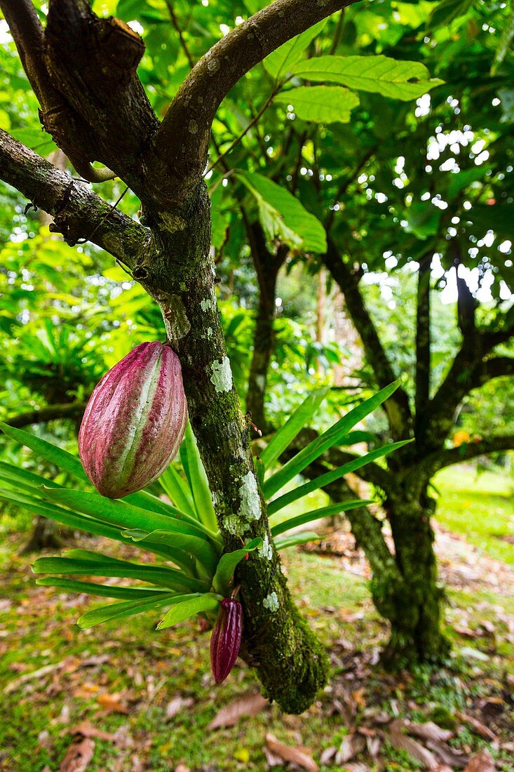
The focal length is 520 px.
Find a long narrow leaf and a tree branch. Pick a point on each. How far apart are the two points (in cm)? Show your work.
Long narrow leaf: pixel (119, 571), depth: about 64.9 cm
Tree branch: pixel (369, 342), depth: about 174.1 cm
Gap across the image: about 66.6 cm
Depth gap = 174.1 - 64.9 = 109.2 cm
Total distance = sqrt(gap across the image^2 + depth gap^2) = sqrt(66.6^2 + 109.2^2) = 127.9 cm
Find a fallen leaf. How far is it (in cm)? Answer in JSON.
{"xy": [238, 710], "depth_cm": 147.3}
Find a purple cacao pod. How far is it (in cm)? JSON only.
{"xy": [134, 421], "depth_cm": 49.3}
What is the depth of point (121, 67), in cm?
39.3
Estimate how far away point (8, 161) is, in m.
0.47
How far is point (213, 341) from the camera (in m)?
0.54
